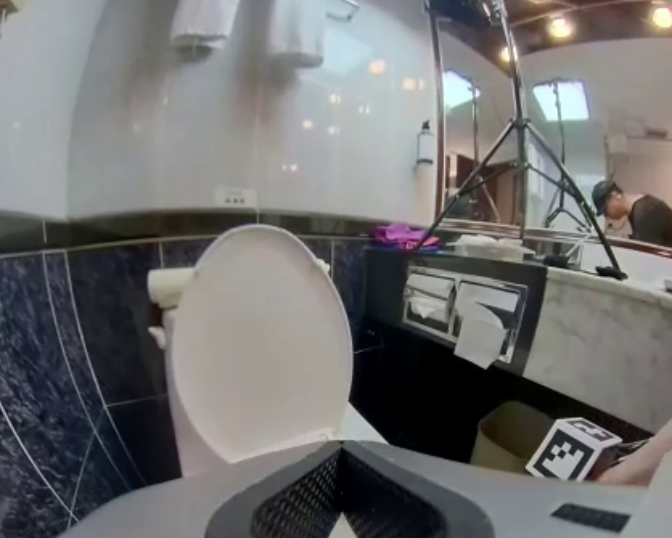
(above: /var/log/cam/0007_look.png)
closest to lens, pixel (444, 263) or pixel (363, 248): pixel (444, 263)
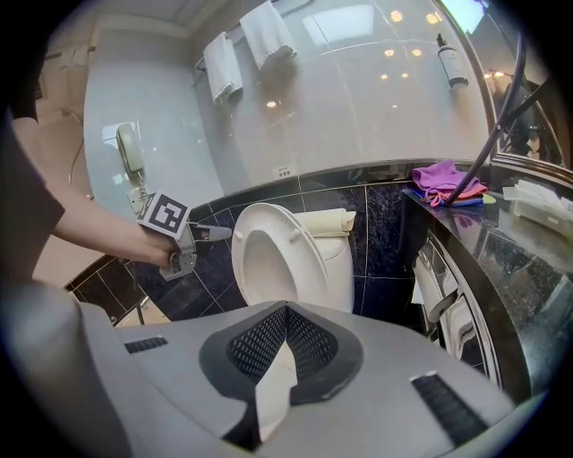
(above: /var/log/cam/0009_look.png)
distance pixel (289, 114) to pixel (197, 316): 961 mm
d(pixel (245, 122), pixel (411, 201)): 655 mm
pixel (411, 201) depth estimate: 292 mm
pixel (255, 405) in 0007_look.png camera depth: 394 mm
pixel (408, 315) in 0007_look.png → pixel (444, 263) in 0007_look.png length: 184 mm
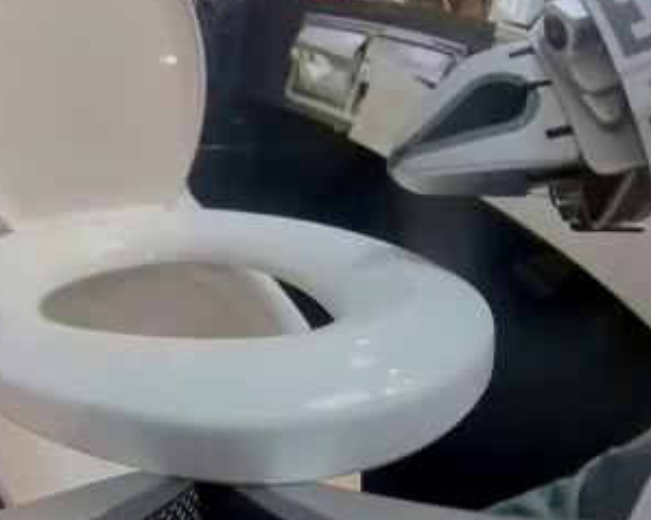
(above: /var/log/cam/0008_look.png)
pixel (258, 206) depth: 1039 mm
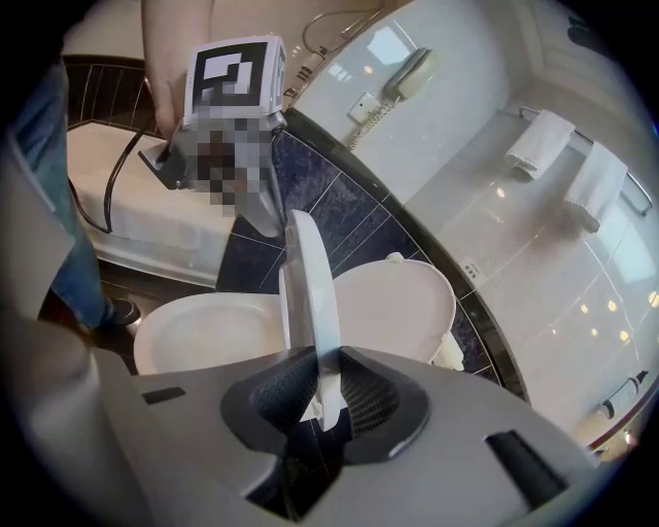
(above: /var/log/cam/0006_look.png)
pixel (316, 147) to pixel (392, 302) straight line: 489 mm
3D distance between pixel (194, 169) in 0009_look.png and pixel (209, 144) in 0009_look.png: 169 mm
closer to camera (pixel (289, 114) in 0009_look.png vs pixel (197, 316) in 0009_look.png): pixel (289, 114) in 0009_look.png
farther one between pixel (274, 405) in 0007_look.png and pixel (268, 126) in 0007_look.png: pixel (268, 126) in 0007_look.png
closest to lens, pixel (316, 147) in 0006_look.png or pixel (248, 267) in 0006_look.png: pixel (316, 147) in 0006_look.png
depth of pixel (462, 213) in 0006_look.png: 444 mm
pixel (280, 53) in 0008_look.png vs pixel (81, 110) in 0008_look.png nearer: pixel (81, 110) in 0008_look.png
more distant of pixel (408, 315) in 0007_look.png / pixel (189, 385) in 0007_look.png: pixel (408, 315) in 0007_look.png
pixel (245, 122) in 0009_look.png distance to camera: 457 mm
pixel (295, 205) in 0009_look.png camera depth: 548 mm
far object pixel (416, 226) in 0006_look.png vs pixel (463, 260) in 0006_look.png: pixel (416, 226) in 0006_look.png
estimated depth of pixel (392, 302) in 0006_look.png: 389 mm
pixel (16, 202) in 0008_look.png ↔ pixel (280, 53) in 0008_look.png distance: 570 mm
